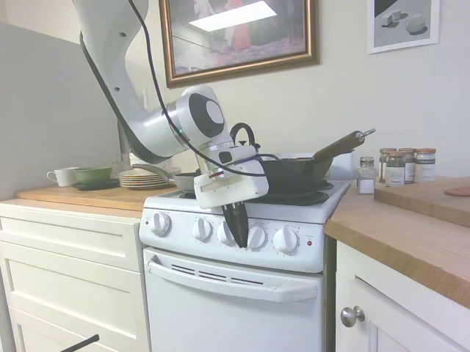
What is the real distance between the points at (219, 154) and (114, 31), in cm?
26.8
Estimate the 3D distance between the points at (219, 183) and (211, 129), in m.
0.144
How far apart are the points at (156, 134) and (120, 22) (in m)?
0.179
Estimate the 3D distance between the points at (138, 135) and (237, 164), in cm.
18.9
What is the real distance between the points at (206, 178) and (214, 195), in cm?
4.2
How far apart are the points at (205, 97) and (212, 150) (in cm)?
11.2
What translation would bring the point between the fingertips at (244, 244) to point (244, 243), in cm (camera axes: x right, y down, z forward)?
-0.2, -0.5, -1.4
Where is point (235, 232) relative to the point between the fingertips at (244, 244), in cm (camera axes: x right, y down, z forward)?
-2.1, -2.6, -0.3
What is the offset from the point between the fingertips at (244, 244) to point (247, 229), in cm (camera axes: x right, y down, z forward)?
0.6, -3.3, -0.5
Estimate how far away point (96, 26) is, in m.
0.425
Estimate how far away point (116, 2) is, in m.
0.403
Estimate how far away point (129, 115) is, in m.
0.523
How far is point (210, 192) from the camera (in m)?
0.646
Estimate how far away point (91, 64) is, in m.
0.476
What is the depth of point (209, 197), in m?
0.652
